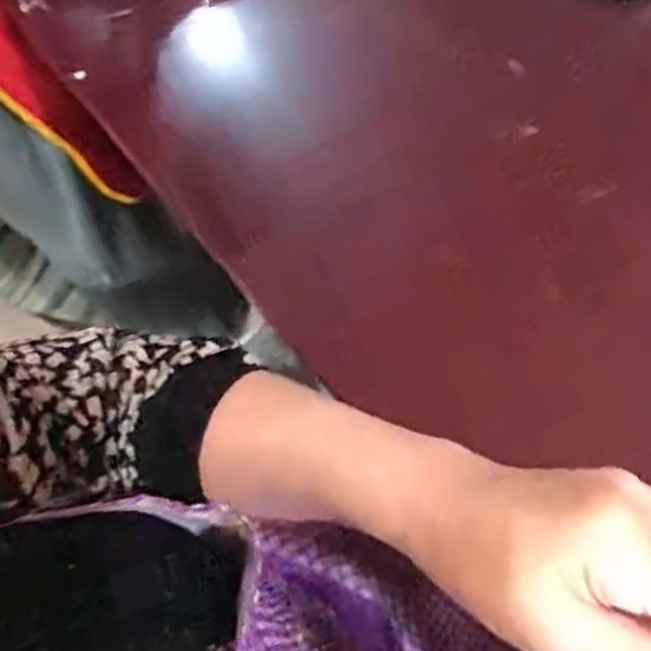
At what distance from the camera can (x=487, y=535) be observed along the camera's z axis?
0.240m

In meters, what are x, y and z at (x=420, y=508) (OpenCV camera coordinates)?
(0.038, 0.069, 0.260)

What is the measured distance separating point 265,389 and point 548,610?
0.161 meters

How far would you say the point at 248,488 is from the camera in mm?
296

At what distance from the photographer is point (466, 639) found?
50.3 cm

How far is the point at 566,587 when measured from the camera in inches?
8.58

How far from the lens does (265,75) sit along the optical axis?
646mm

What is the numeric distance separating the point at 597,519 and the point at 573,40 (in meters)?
0.428

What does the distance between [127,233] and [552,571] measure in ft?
2.700

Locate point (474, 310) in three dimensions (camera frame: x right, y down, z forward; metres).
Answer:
(0.181, -0.019, 0.777)

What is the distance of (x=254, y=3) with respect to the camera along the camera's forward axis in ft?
1.835

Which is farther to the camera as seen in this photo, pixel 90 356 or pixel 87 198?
pixel 87 198

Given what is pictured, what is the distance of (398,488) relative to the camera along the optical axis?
0.270 meters

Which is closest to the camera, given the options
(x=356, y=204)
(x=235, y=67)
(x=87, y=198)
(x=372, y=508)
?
(x=372, y=508)

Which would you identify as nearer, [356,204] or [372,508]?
[372,508]

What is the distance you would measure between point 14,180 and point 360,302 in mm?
441

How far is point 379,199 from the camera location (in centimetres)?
78.1

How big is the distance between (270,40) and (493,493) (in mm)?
509

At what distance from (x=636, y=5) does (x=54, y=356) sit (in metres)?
0.457

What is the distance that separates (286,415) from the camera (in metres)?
0.316

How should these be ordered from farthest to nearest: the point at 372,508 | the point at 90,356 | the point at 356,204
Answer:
1. the point at 356,204
2. the point at 90,356
3. the point at 372,508

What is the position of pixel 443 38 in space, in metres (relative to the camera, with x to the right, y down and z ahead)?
(0.115, -0.280, 0.602)

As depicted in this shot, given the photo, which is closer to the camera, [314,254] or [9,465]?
[9,465]
